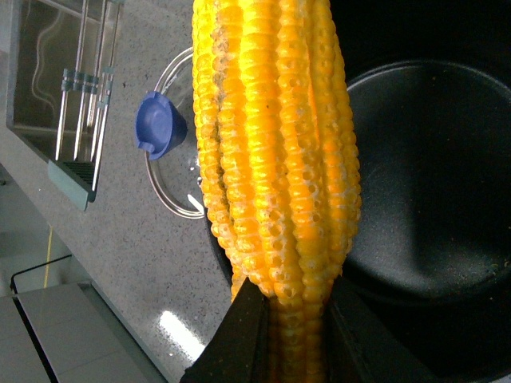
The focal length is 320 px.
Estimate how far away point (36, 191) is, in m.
0.666
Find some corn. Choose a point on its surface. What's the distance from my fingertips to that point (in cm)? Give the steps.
Where the fingertips would meet: pixel (280, 266), depth ≈ 10.0 cm
Corn: pixel (275, 152), depth ≈ 7.8 cm
Forward = object depth − fingertip depth = 7.8 − 10.0 = -2.2 cm
Right of the fingertips ≈ -0.3 cm
Down from the fingertips ≈ -3.3 cm
Distance = √(forward² + right² + down²) = √((-2.2)² + (-0.3)² + (-3.3)²) = 4.0 cm
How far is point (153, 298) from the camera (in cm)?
37.2
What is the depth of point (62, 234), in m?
0.567
